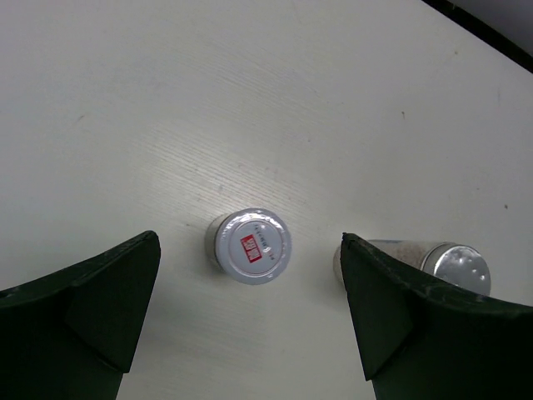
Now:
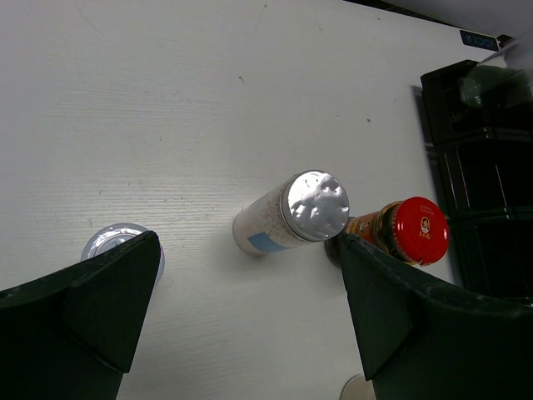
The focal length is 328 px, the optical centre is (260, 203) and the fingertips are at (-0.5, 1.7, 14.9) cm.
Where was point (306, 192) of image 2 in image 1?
[454, 264]
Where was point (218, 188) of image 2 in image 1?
[339, 208]
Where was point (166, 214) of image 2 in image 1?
[285, 211]
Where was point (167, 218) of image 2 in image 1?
[285, 215]
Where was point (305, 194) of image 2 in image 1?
[452, 266]
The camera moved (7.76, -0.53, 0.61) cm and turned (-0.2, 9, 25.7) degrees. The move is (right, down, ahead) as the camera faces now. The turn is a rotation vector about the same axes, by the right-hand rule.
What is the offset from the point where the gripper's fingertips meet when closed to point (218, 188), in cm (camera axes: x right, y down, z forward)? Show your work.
Same point in image 1: (339, 208)
Lens distortion: small
Without the rotation = (339, 208) rotated by (0.2, -9, -25.7) degrees = (282, 184)
Shift in x = 282 - 218 = 64 px
Pixels from centre = 282 - 260 = 22 px
Depth = (focal length × move right - pixels from centre × move ahead) / shift = (328 × 7.76 - 22 × 0.61) / 64 = (2545.28 - 13.42) / 64 = 2531.86 / 64 = 39.6 cm
Right of the camera = (x - centre x) × depth / focal length = (218 - 260) × 39.6 / 328 = -5.1 cm
Down from the camera = (y - centre y) × depth / focal length = (188 - 203) × 39.6 / 328 = -1.8 cm
Offset = (right, down, depth) - fingertips = (-5.1, -1.8, 39.6) - (-0.5, 1.7, 14.9) = (-4.6, -3.5, 24.7) cm
Between the fingers? no
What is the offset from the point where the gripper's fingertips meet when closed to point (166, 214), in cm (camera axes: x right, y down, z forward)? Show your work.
Same point in image 1: (285, 211)
Lens distortion: small
Without the rotation = (285, 211) rotated by (0.2, -9, -25.7) degrees = (236, 210)
Shift in x = 236 - 166 = 70 px
Pixels from centre = 236 - 260 = -24 px
Depth = (focal length × move right - pixels from centre × move ahead) / shift = (328 × 7.76 - (-24) × 0.61) / 70 = (2545.28 - (-14.64)) / 70 = 2559.92 / 70 = 36.6 cm
Right of the camera = (x - centre x) × depth / focal length = (166 - 260) × 36.6 / 328 = -10.5 cm
Down from the camera = (y - centre y) × depth / focal length = (214 - 203) × 36.6 / 328 = 1.2 cm
Offset = (right, down, depth) - fingertips = (-10.5, 1.2, 36.6) - (-0.5, 1.7, 14.9) = (-10.0, -0.5, 21.7) cm
Between the fingers? no
